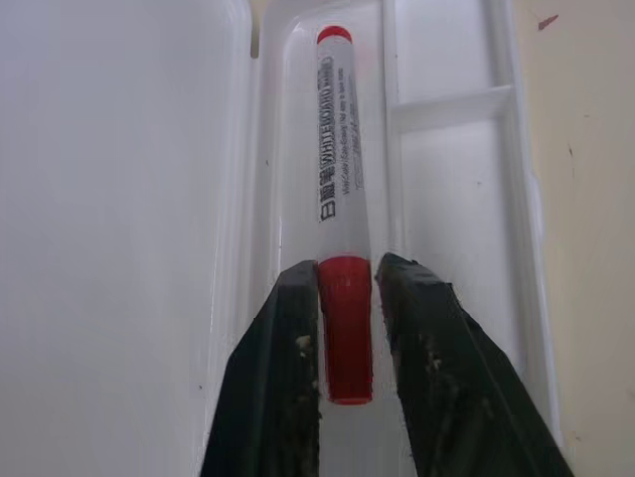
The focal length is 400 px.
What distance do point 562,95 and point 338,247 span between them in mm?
92

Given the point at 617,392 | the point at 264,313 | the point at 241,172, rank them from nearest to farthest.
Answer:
1. the point at 264,313
2. the point at 617,392
3. the point at 241,172

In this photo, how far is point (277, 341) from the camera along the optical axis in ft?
0.223

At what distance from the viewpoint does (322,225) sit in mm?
114

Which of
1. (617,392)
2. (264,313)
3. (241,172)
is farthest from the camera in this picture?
(241,172)

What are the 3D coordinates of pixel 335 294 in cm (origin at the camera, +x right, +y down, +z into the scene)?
(0.5, 1.4, 10.0)

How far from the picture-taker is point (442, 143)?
0.136 meters

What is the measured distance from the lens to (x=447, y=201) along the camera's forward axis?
13.2 centimetres

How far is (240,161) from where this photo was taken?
0.491 feet

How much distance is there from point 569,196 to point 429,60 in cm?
6.7

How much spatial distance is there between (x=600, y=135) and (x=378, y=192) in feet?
0.233

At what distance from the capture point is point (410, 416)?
7.6 centimetres

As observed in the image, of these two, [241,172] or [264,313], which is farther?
[241,172]

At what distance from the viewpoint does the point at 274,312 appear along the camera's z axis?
0.246 feet

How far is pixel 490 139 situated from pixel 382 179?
1.51 inches

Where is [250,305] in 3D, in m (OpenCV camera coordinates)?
(-0.023, 0.023, 0.135)

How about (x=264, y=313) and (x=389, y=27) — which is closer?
(x=264, y=313)

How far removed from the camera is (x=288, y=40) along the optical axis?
0.529ft

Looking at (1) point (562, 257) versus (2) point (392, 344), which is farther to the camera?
(1) point (562, 257)

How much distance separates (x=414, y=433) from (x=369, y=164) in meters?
0.089

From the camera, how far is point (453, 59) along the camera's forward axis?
141 mm

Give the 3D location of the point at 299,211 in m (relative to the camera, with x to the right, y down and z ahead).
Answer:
(-0.007, -0.010, 0.145)

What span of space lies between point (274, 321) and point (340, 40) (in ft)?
0.335
